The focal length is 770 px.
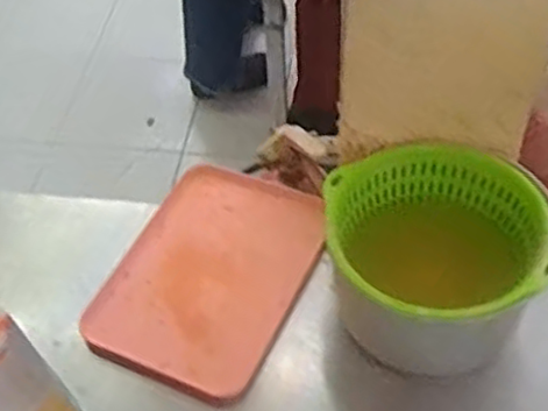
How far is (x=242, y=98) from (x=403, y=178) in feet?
5.164

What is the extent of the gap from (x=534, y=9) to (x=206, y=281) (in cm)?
47.5

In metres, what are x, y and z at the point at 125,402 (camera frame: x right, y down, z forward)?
(-0.167, 0.220, 0.847)

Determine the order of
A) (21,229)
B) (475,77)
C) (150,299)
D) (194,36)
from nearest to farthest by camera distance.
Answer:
1. (475,77)
2. (150,299)
3. (21,229)
4. (194,36)

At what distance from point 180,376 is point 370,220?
0.279 m

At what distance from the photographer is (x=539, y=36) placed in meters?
0.767

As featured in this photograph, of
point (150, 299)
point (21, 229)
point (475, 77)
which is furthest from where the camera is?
point (21, 229)

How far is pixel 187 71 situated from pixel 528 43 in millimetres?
1773

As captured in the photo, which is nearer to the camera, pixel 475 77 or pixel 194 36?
pixel 475 77

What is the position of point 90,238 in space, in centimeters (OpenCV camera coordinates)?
(-25.2, 4.5, 104.9)

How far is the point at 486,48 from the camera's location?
2.586 feet

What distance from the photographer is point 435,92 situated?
843 mm

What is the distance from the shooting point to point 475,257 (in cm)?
86.2

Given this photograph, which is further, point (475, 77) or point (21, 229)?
point (21, 229)

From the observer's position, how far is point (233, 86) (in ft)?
7.951

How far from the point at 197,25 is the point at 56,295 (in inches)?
60.68

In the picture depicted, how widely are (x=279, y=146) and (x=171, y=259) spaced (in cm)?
21.4

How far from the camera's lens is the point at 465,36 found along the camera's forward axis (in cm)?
78.2

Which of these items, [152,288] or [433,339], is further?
[152,288]

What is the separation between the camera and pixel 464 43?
0.788 m

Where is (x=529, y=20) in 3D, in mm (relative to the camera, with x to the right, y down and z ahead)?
(241, -173, 754)

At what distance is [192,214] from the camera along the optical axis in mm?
1011

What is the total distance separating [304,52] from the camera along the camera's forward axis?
207.8cm
